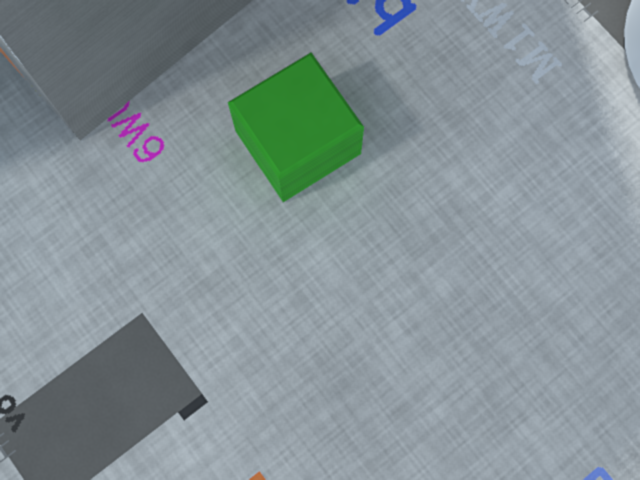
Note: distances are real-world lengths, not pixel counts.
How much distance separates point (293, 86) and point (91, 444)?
0.446 feet

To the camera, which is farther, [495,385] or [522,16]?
[522,16]

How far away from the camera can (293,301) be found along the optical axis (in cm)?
31.0

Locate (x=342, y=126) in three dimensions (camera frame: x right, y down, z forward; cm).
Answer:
(0.7, -3.7, 29.4)

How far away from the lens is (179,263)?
0.313 metres

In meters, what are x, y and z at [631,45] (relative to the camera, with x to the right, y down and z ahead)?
(0.111, -0.069, 0.322)

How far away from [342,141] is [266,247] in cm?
4.8

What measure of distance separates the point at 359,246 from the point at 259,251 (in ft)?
0.114

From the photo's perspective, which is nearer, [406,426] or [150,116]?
[406,426]

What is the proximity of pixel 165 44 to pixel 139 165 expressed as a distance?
0.143 ft

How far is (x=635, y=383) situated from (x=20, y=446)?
20.6 centimetres

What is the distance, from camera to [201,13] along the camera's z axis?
31.6 cm

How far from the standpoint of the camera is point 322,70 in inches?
11.78

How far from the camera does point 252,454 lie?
0.298 metres

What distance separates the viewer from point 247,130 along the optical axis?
0.967ft

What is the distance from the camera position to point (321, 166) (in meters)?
0.306

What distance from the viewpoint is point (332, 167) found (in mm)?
315

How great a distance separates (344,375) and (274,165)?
2.93 inches

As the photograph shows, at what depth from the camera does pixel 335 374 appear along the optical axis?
0.304 meters

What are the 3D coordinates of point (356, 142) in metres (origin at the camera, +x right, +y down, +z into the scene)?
(0.012, -0.033, 0.305)

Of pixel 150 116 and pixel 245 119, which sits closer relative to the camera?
pixel 245 119
